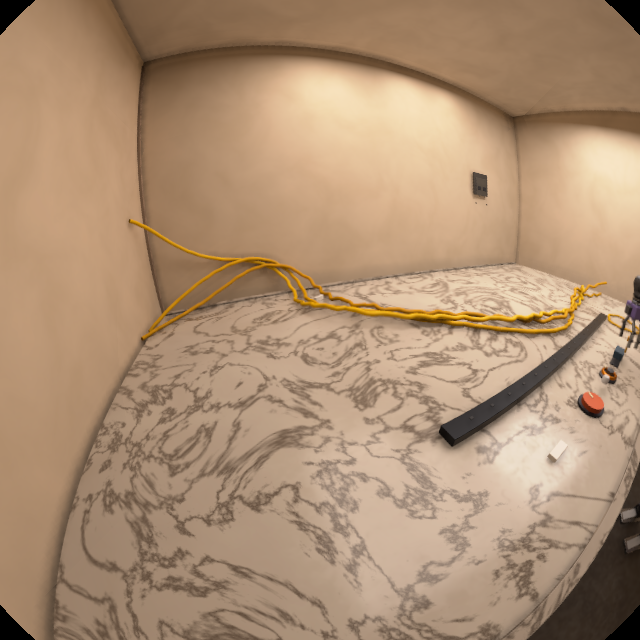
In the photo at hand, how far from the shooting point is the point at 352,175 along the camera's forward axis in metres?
1.577

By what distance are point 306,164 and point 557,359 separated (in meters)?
1.700

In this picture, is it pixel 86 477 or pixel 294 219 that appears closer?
pixel 86 477

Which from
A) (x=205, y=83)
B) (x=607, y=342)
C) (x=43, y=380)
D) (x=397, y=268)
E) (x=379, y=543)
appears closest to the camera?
(x=379, y=543)

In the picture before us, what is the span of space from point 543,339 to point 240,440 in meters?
1.228

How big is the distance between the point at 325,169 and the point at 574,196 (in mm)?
2523

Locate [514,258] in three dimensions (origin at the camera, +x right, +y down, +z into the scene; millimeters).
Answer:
(2345, -741, 2436)

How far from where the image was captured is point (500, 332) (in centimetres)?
94.0

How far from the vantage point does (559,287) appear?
1.487 metres

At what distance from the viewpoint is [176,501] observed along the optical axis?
0.384m

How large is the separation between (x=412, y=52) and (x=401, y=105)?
1.600 feet

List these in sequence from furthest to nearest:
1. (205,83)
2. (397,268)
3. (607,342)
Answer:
(397,268), (205,83), (607,342)

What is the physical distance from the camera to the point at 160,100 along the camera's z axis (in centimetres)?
97.9

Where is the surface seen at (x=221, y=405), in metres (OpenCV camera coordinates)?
(-0.284, 0.246, 0.679)

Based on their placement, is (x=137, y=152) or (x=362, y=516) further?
(x=137, y=152)

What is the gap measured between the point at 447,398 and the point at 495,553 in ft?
1.458

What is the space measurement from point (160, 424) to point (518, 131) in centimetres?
386.2

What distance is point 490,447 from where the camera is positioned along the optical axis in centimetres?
45.6

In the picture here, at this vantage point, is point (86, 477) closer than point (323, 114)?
Yes

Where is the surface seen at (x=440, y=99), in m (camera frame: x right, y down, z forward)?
(1.050, -1.921, 1.490)

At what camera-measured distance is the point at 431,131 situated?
159.4 cm

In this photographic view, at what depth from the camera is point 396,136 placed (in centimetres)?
154.3

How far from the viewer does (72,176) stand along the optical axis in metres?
0.495
